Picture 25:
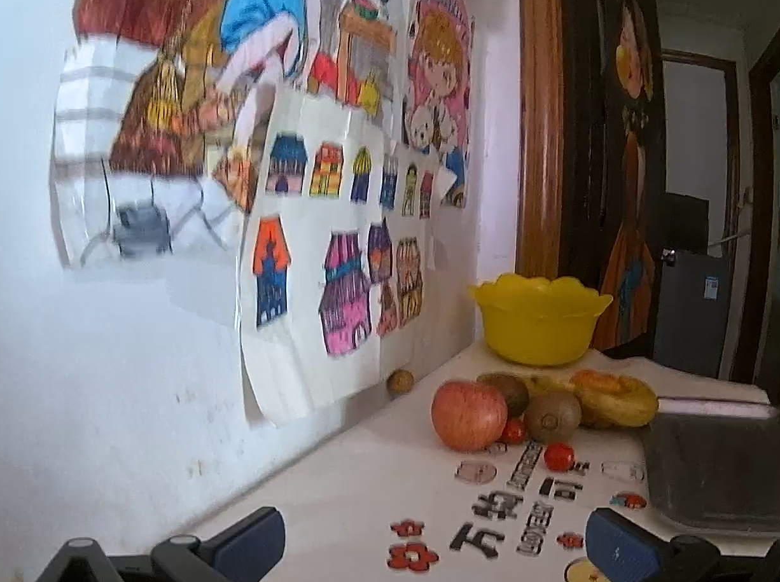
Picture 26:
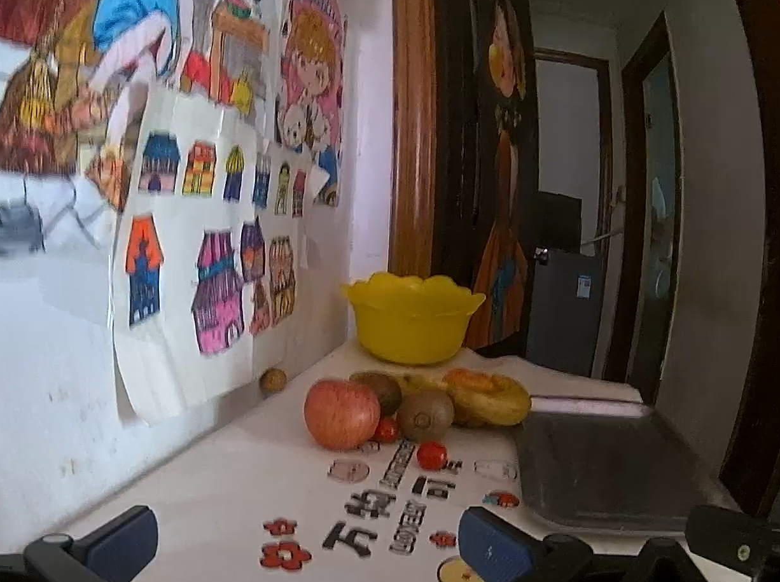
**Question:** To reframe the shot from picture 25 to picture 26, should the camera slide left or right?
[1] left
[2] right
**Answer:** 2

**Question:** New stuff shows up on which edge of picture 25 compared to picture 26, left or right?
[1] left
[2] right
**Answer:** 1

